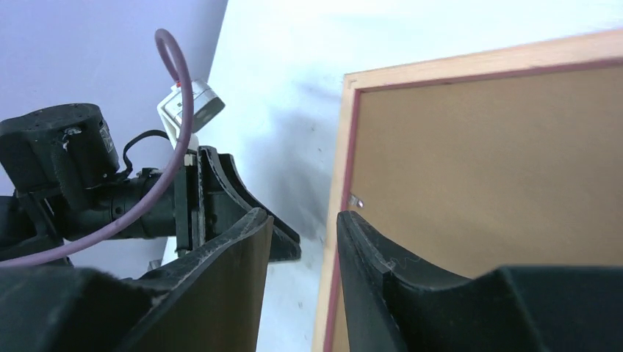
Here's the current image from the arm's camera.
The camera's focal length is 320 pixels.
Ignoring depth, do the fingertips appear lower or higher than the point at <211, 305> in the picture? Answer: In the picture, the fingertips appear higher than the point at <211, 305>.
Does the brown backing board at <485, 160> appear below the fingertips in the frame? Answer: No.
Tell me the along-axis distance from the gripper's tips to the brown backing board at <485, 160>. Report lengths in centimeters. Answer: Estimated 6.8 centimeters.
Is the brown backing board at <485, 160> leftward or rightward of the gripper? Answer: Should be right.
